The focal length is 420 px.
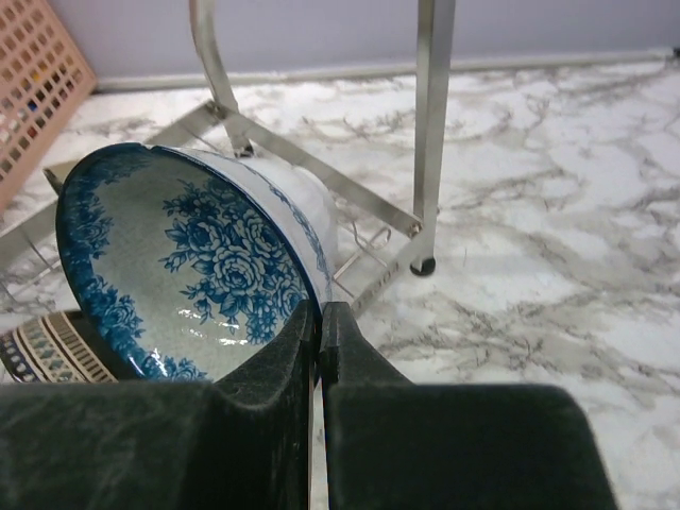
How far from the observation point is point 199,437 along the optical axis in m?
0.032

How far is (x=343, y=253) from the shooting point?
1.313ft

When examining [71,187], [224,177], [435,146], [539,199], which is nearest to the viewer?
[224,177]

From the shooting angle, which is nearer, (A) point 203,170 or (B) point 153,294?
(A) point 203,170

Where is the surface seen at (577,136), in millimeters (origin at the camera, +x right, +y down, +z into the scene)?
(258, -132, 455)

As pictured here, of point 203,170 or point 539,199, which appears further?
point 539,199

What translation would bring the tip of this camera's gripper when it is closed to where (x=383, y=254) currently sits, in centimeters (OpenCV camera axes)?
(4.5, -2.1, 24.6)

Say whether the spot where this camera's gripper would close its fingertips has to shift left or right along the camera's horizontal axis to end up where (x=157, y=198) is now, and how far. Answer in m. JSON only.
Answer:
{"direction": "left", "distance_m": 0.068}

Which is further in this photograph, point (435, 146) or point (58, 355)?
point (435, 146)

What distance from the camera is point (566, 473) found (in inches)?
1.20

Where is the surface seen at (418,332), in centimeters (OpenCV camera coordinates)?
(6.3, 6.2, 34.7)

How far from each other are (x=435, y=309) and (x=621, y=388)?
14.6 centimetres

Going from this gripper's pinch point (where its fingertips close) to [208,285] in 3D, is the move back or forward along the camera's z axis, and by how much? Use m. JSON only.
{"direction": "forward", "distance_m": 0.045}

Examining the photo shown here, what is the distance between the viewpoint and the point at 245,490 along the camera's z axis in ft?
0.143

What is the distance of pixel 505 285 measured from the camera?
0.362m

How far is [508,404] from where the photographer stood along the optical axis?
0.110 feet

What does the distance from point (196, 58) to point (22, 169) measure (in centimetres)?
27.4

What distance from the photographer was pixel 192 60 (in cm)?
61.0

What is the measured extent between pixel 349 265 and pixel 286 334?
283 millimetres

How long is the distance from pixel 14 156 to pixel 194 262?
478 millimetres

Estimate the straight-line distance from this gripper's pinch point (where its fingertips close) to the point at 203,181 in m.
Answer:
0.067

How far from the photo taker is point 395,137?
19.17 inches

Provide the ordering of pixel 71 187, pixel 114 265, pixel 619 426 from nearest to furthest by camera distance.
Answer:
pixel 71 187 < pixel 114 265 < pixel 619 426

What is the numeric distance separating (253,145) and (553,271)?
1.160 feet

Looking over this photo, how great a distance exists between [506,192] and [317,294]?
346 millimetres

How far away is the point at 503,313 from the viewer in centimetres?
34.7

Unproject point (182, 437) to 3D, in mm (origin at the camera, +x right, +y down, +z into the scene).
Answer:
(-12, 14, 32)
